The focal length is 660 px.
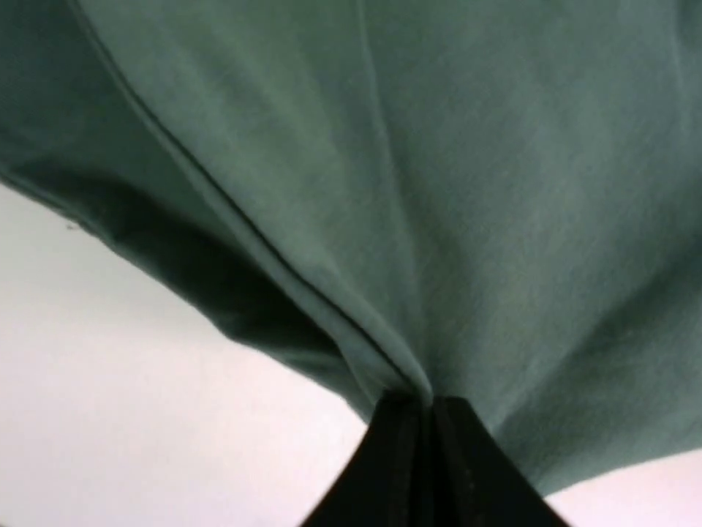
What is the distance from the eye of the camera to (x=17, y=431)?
193 mm

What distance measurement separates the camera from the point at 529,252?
0.164m

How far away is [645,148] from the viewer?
6.19 inches

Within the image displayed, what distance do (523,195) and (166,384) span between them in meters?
0.107

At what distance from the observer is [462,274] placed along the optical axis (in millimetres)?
164

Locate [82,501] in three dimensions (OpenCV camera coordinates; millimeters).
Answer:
(-77, 69, 197)

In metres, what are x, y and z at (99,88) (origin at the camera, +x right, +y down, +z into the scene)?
(-0.060, -0.042, 0.165)

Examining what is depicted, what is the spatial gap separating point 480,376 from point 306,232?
0.058 meters

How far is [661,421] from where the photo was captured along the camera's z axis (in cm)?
16.9

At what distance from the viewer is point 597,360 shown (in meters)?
0.168

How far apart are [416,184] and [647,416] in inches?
3.37

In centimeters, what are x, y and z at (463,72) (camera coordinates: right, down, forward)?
(2.6, -4.4, 15.4)

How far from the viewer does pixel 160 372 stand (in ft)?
0.601

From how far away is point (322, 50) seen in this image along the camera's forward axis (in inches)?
6.11

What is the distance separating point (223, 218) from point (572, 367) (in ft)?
0.317

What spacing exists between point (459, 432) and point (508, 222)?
0.249 feet

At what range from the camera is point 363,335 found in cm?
15.7

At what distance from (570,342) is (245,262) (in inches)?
3.42
